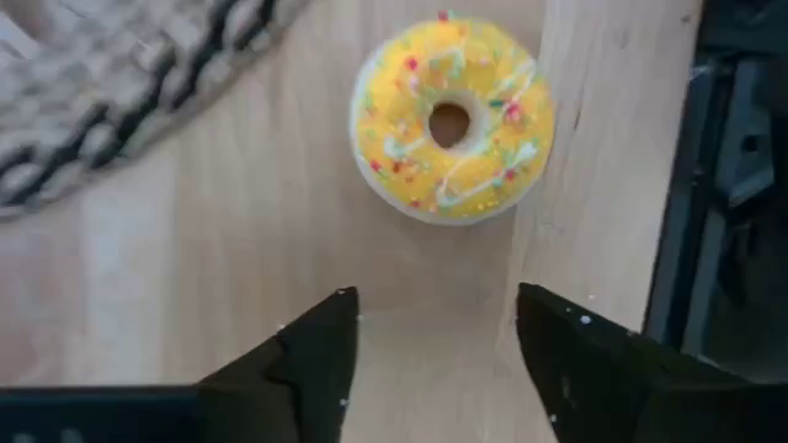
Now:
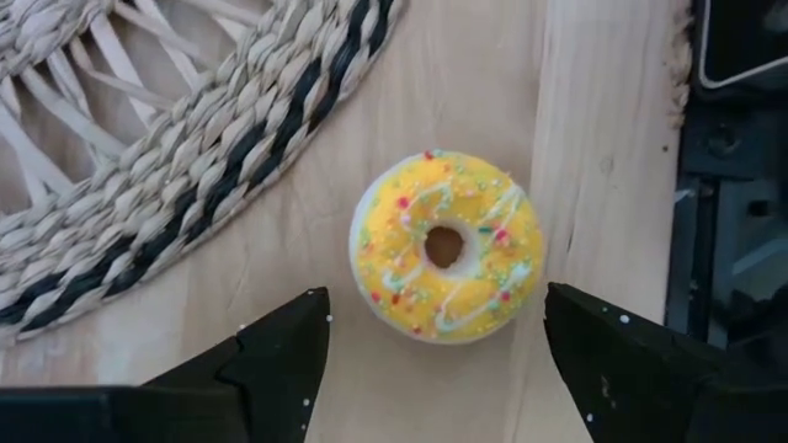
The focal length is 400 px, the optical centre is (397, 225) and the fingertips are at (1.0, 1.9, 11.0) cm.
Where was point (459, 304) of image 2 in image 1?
[461, 179]
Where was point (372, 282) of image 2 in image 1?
[372, 149]
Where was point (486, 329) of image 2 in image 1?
[488, 207]
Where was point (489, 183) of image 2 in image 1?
[504, 52]
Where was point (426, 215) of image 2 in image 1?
[435, 82]
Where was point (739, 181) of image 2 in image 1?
[759, 60]
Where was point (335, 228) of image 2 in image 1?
[331, 105]
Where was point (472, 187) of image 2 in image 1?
[486, 55]
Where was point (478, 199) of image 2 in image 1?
[491, 69]
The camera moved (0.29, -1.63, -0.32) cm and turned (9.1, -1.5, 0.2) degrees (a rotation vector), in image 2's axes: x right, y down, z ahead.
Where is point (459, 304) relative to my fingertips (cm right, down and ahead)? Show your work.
Match in image 1: (461, 179)
Lens distortion: small
Corrected for the turn = (461, 179) rotated by (-9.1, 1.5, -0.2) degrees = (471, 242)
Parallax in y = 242 - 304 = -62 px
Pixels from centre = 242 - 225 = 17 px
Depth = (focal length * move down - pixels from centre * move ahead) / parallax = (400 * (-1.63) - 17 * (-0.32)) / (-62) = (-652 - (-5.44)) / (-62) = -646.56 / (-62) = 10.4 cm
Right of the camera = (x - centre x) * depth / focal length = (459 - 397) * 10.4 / 400 = 1.6 cm
Down from the camera = (y - centre y) * depth / focal length = (304 - 225) * 10.4 / 400 = 2.1 cm
Offset = (right, down, depth) - fingertips = (1.6, 2.1, 10.4) - (1.0, 1.9, 11.0) = (0.6, 0.2, -0.6) cm
Would closing now pinch that exact spot? yes
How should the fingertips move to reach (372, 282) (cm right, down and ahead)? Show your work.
Match in image 1: (372, 149)
Lens distortion: small
Corrected for the turn = (372, 149) rotated by (-9.1, 1.5, -0.2) degrees = (383, 214)
Parallax in y = 214 - 282 = -68 px
Pixels from centre = 214 - 225 = -11 px
Depth = (focal length * move down - pixels from centre * move ahead) / parallax = (400 * (-1.63) - (-11) * (-0.32)) / (-68) = (-652 - 3.52) / (-68) = -655.52 / (-68) = 9.6 cm
Right of the camera = (x - centre x) * depth / focal length = (372 - 397) * 9.6 / 400 = -0.6 cm
Down from the camera = (y - centre y) * depth / focal length = (282 - 225) * 9.6 / 400 = 1.4 cm
Offset = (right, down, depth) - fingertips = (-0.6, 1.4, 9.6) - (1.0, 1.9, 11.0) = (-1.6, -0.5, -1.4) cm
Would closing now pinch that exact spot? yes
